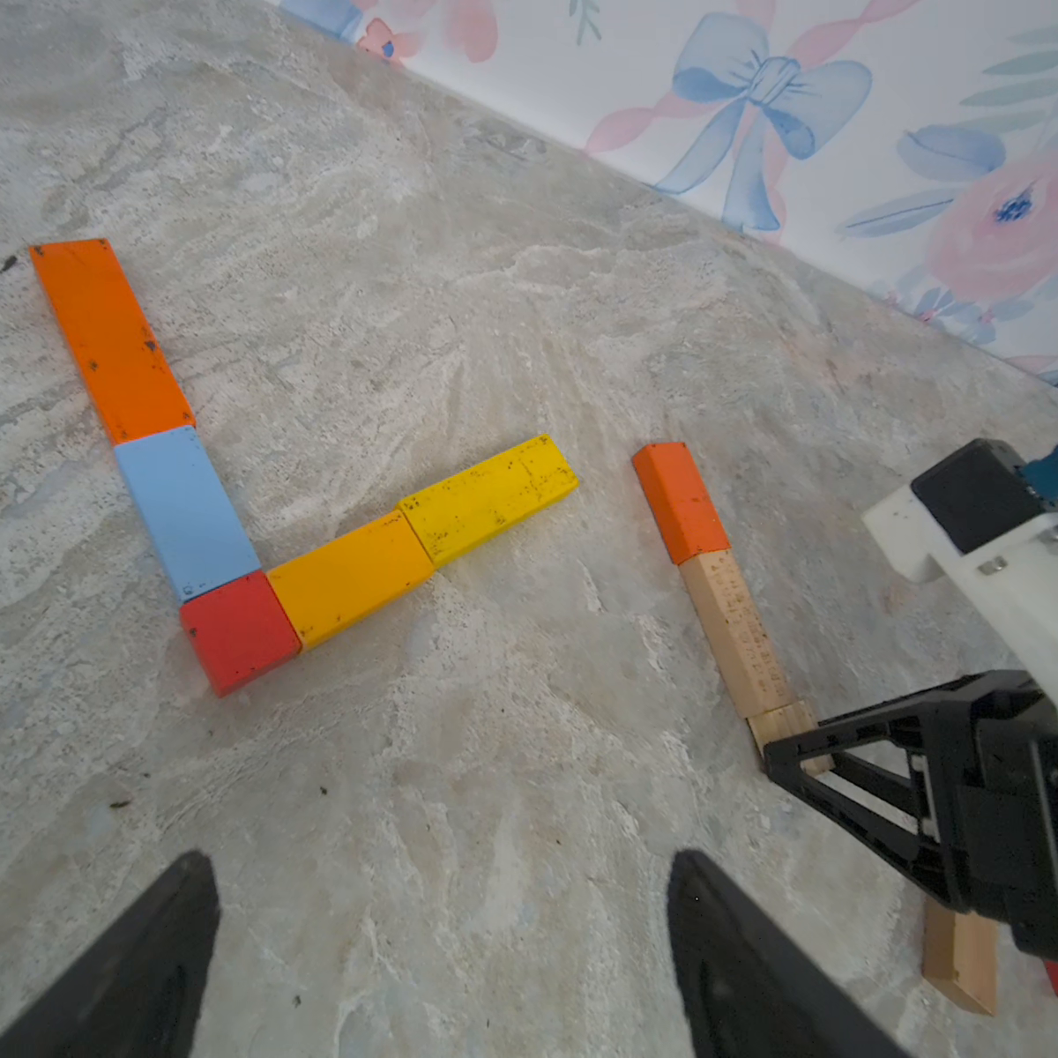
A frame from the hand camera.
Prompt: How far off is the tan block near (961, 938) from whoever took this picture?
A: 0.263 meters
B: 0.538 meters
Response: A

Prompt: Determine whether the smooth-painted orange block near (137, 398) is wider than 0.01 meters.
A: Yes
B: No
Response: A

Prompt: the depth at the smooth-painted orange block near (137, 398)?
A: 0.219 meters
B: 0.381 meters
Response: A

